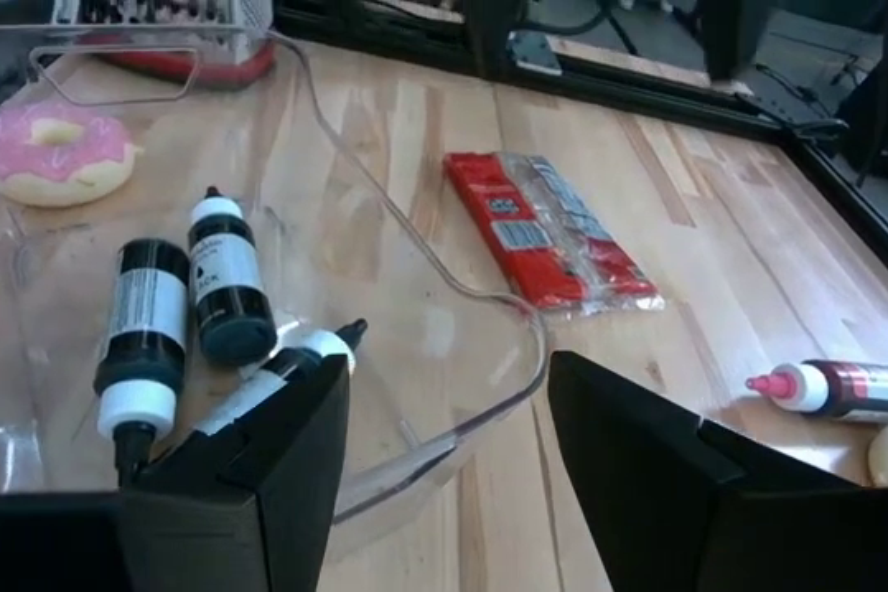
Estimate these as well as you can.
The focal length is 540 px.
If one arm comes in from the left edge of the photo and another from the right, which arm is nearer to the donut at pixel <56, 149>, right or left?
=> left
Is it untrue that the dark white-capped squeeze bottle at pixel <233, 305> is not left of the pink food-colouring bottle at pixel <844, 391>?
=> yes
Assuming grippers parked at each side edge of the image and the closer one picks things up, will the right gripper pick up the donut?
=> no
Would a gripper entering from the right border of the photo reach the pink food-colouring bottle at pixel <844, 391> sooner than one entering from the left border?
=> yes
